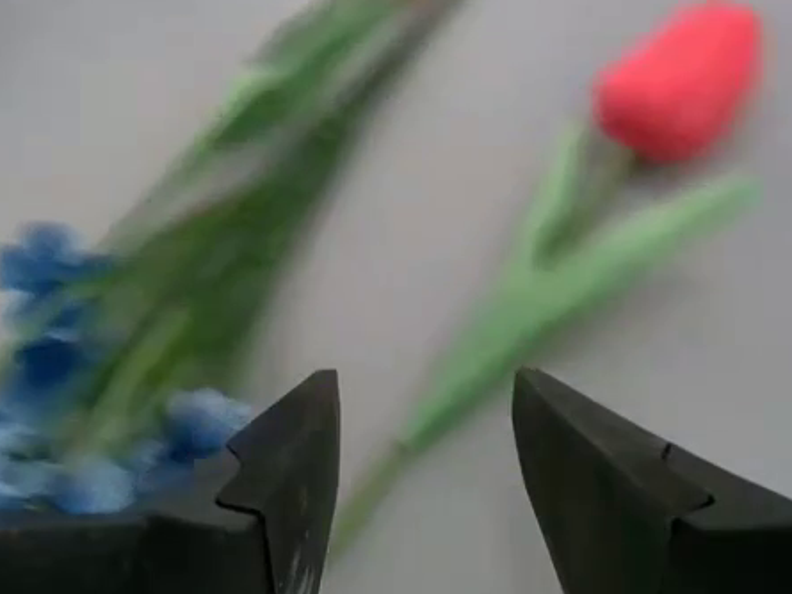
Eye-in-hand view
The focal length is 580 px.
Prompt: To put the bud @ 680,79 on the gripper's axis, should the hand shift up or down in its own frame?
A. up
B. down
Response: A. up

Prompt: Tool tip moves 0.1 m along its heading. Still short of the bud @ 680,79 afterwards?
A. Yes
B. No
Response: B. No

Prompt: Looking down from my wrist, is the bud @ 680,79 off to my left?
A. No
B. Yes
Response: A. No

